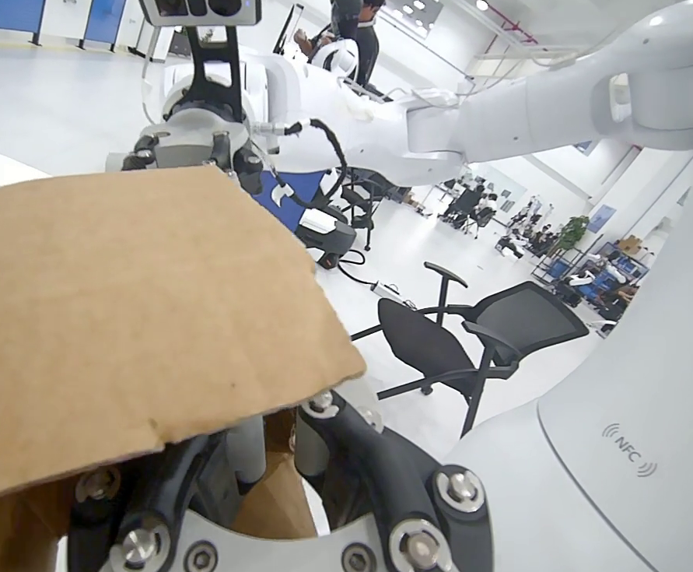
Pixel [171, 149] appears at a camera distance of 21.4cm.
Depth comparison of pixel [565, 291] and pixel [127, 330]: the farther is pixel [565, 291].
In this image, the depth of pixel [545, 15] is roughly 633.9cm.
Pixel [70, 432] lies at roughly 4.8cm from the camera.
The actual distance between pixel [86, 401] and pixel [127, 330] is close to 1.5cm.
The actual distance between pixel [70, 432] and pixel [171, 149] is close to 20.7cm.
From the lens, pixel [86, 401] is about 5.2cm away.
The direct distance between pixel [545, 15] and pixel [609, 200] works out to 311.1cm.
